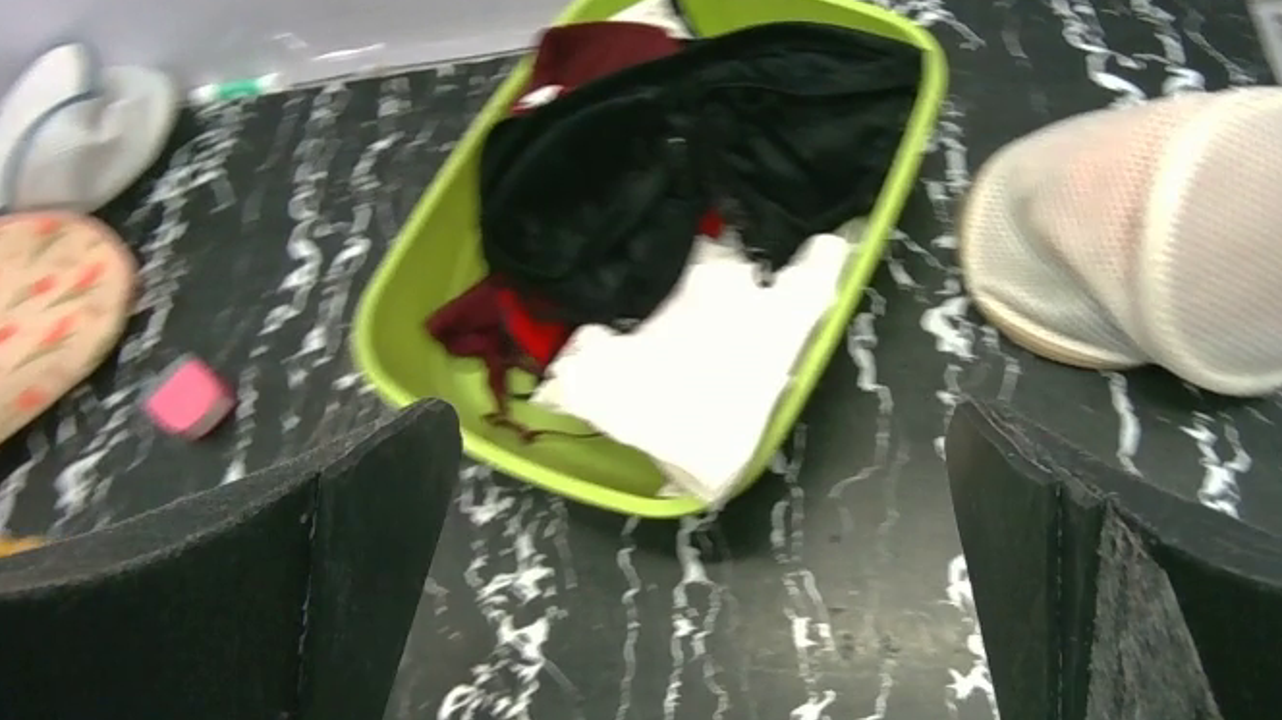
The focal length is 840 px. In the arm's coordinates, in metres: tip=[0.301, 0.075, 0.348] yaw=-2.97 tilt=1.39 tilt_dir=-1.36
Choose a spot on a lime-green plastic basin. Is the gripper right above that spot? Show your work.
Lime-green plastic basin: pixel (429, 271)
Where the gripper would land: (859, 657)
Error right in the image ≈ -0.250 m
Error up in the image ≈ 0.234 m
Image right, in the arm's axes = (cos(yaw), sin(yaw)) = (cos(-2.97), sin(-2.97)) = (-0.985, -0.171)
Image up, in the arm's axes = (-sin(yaw), cos(yaw)) = (0.171, -0.985)
Move = error right × image right + error up × image up = -0.250 × (-0.985, -0.171) + 0.234 × (0.171, -0.985) = (0.286, -0.188) m
New position = tip + move = (0.301, 0.075) + (0.286, -0.188) = (0.587, -0.113) m
Distance to move = √(0.286² + (-0.188)²) = 0.342 m
Lined up (within 0.02 m)? 0.342 ≥ 0.02, so no
